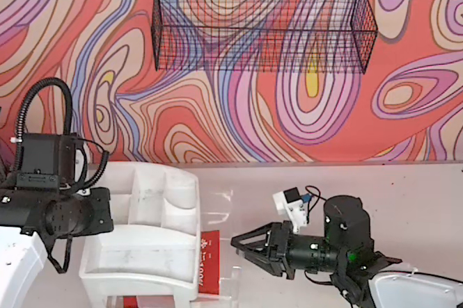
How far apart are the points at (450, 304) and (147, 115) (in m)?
0.80
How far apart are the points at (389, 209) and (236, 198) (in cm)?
41.2
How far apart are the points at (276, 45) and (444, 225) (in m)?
0.53
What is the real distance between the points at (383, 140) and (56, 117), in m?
0.77
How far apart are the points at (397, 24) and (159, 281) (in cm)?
69.2
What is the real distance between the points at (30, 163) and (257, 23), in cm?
58.8
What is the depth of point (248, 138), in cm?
122.1
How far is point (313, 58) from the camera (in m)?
1.05
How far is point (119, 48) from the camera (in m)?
1.04
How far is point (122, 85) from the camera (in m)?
1.10
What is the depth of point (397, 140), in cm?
122.6
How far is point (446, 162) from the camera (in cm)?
126.4
